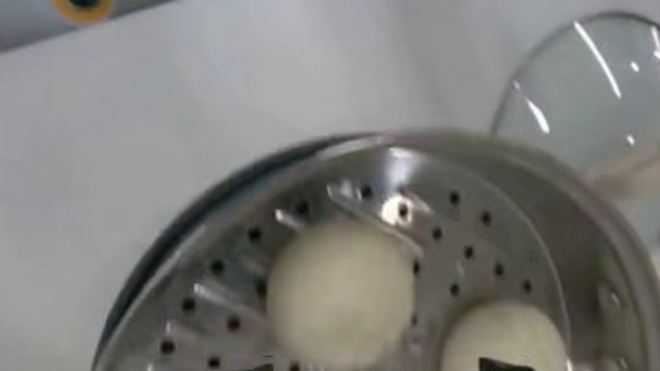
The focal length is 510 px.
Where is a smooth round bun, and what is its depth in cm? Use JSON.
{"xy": [340, 287], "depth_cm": 23.7}
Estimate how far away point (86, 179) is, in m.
0.359
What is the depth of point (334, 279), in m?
0.237
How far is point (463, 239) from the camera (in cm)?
29.5
